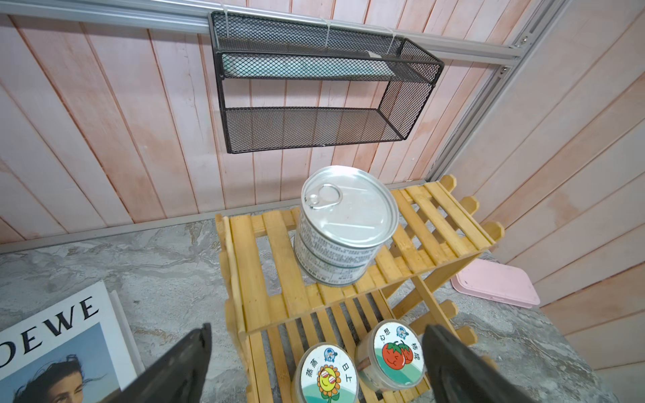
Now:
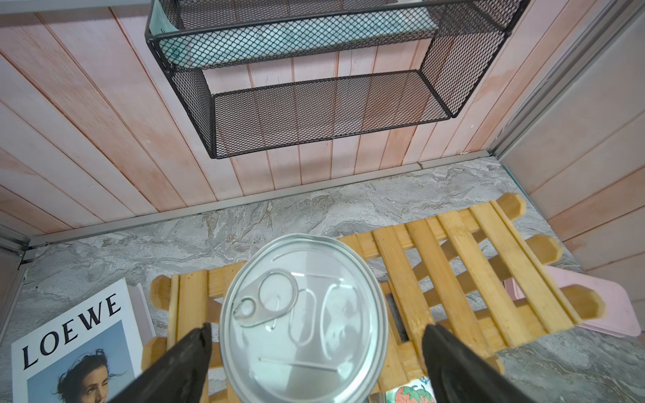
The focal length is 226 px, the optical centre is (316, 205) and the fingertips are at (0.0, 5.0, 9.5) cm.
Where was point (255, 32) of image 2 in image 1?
[282, 60]
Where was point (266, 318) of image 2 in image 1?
[327, 202]
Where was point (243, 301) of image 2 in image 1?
[310, 196]
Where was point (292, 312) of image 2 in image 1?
[341, 200]
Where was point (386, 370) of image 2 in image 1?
[388, 270]
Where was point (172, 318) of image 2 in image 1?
[229, 244]
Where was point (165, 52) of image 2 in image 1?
[223, 62]
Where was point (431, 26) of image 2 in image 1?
[388, 73]
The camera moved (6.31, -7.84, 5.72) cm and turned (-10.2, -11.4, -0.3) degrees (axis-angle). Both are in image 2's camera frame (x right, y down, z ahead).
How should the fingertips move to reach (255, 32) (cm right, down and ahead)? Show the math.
Same point in image 1: (282, 60)
Lens distortion: small
Corrected for the turn = (282, 60) rotated by (10.2, 11.4, 0.3) degrees = (327, -3)
Disparity in x = 327 − 255 = 72 px
Pixels from centre = 327 − 316 = 11 px
Depth = (focal length × move right − pixels from centre × move ahead) ÷ disparity = (226 × 6.31 − 11 × 5.72) ÷ 72 = (1426.06 − 62.92) ÷ 72 = 1363.14 ÷ 72 = 18.9 cm
Right of the camera ≈ -5.1 cm
Down from the camera ≈ -13.6 cm
Offset = (right, down, depth) − fingertips = (-5.1, -13.6, 18.9) − (0.0, 5.0, 9.5) = (-5.1, -18.6, 9.4) cm
If I closed now, would that point be between the fingertips? no
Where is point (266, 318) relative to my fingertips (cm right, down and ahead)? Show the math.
Same point in image 1: (327, 202)
Lens distortion: small
Corrected for the turn = (327, 202) rotated by (10.2, 11.4, 0.3) degrees = (374, 161)
Disparity in y = 161 − 318 = -157 px
Pixels from centre = 161 − 205 = -44 px
Depth = (focal length × move down − pixels from centre × move ahead) ÷ disparity = (226 × (-7.84) − (-44) × 5.72) ÷ (-157) = (-1771.84 − (-251.68)) ÷ (-157) = -1520.16 ÷ (-157) = 9.7 cm
Right of the camera ≈ -2.2 cm
Down from the camera ≈ 4.5 cm
Offset = (right, down, depth) − fingertips = (-2.2, 4.5, 9.7) − (0.0, 5.0, 9.5) = (-2.2, -0.5, 0.2) cm
If I closed now, would that point be between the fingertips? maybe
